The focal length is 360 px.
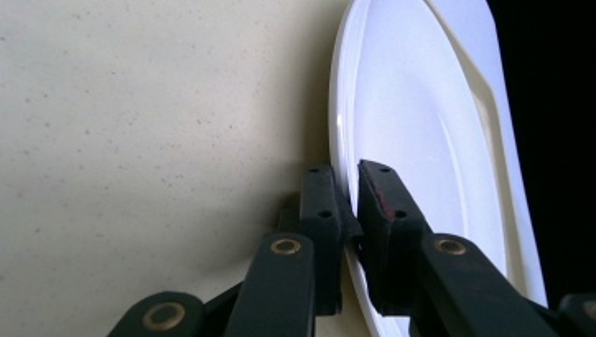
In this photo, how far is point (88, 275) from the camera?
3.29 inches

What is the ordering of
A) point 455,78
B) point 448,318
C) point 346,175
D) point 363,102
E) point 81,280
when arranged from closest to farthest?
1. point 448,318
2. point 81,280
3. point 346,175
4. point 363,102
5. point 455,78

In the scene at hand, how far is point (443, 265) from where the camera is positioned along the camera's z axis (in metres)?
0.064

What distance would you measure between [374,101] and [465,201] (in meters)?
0.139

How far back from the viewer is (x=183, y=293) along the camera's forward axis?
6.2cm

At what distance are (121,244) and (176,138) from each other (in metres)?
0.033

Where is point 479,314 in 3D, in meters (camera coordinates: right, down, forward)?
(0.028, 0.022, 0.052)

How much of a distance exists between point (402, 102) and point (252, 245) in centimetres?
14.0

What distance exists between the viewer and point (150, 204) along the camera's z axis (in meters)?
0.097

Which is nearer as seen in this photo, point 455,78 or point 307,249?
point 307,249

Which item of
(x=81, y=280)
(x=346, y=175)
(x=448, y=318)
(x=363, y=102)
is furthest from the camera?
(x=363, y=102)

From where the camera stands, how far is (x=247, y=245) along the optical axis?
133mm

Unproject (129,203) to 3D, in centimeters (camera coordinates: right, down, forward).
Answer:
(-4.3, 0.9, 9.2)

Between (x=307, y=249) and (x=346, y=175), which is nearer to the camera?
(x=307, y=249)

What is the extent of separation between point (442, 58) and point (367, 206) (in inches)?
8.10

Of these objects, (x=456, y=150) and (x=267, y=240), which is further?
(x=456, y=150)

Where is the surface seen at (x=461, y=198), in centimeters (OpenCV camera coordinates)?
(13.1, 2.4, 28.0)

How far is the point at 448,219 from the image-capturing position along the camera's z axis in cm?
25.8

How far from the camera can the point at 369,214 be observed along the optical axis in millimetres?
92

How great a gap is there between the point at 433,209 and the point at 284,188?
136mm

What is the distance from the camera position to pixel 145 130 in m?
0.097

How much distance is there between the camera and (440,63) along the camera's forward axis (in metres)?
0.258

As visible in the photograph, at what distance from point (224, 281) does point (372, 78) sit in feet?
0.443
